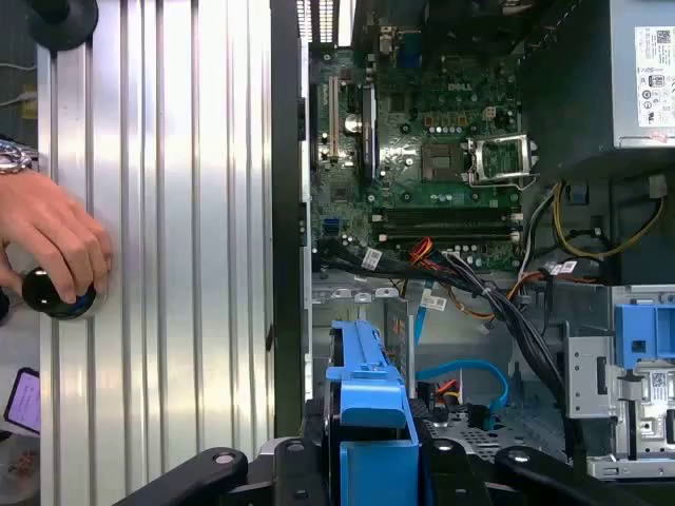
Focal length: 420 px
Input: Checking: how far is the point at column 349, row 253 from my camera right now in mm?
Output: Somewhere near 389 mm.
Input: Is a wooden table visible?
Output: Nope
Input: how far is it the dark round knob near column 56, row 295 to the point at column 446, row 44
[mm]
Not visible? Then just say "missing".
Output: It comes to 457 mm.
